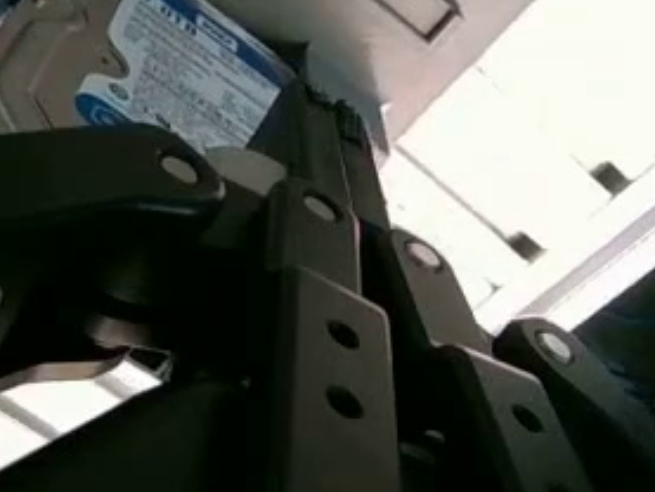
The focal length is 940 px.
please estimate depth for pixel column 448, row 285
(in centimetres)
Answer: 13 cm
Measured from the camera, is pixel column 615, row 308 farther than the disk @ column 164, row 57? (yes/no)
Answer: Yes
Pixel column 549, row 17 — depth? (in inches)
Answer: 12 in
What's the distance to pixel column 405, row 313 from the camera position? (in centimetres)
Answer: 12 cm
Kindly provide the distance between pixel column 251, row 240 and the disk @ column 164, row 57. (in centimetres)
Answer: 13 cm
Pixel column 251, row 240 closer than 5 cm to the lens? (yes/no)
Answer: No
